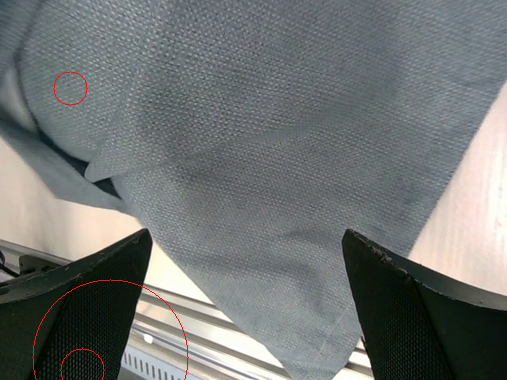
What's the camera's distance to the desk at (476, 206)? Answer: About 196mm.
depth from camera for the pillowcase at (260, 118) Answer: About 179mm.
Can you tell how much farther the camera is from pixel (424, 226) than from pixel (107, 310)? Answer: About 109mm.
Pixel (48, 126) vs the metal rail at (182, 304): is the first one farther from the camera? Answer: No.
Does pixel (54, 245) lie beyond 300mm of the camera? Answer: Yes.
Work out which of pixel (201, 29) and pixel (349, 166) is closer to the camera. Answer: Pixel (201, 29).
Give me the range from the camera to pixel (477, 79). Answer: About 185mm.
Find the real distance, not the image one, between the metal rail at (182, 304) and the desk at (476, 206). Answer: About 288mm.
